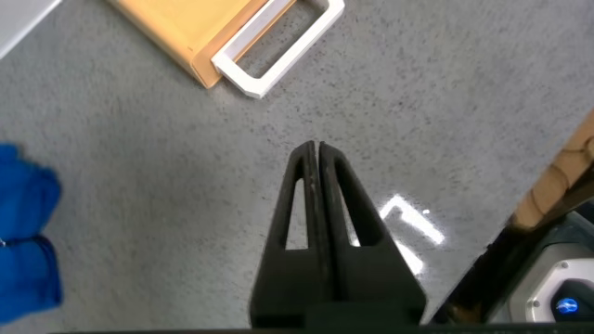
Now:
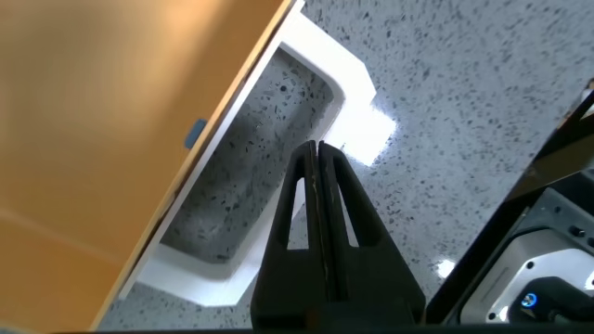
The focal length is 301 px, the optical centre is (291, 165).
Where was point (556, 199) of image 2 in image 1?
[580, 221]
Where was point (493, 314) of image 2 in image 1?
[536, 303]
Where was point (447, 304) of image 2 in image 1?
[498, 295]
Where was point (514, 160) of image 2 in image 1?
[533, 165]
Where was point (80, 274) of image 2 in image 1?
hidden
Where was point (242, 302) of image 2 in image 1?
hidden
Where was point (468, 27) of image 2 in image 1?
[497, 89]
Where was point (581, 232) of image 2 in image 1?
out of view
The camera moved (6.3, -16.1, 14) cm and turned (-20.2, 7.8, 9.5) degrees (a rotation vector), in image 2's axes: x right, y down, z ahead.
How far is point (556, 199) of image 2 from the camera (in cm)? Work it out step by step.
In image 1: (580, 221)
Lens distortion: small
With the camera's turn undone = (580, 221) rotated by (20.2, -7.8, -9.5) degrees = (512, 72)
Parallax in y = 72 - 199 = -127 px
Pixels from centre = 72 - 165 = -93 px
Depth = (focal length * move down - pixels from centre * move ahead) / parallax = (301 * (-16.1) - (-93) * 14) / (-127) = (-4846.1 - (-1302)) / (-127) = -3544.1 / (-127) = 27.9 cm
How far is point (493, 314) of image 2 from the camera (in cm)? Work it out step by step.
In image 1: (536, 303)
Lens distortion: small
With the camera's turn undone = (536, 303) rotated by (20.2, -7.8, -9.5) degrees = (469, 150)
Parallax in y = 150 - 314 = -164 px
Pixels from centre = 150 - 165 = -15 px
Depth = (focal length * move down - pixels from centre * move ahead) / parallax = (301 * (-16.1) - (-15) * 14) / (-164) = (-4846.1 - (-210)) / (-164) = -4636.1 / (-164) = 28.3 cm
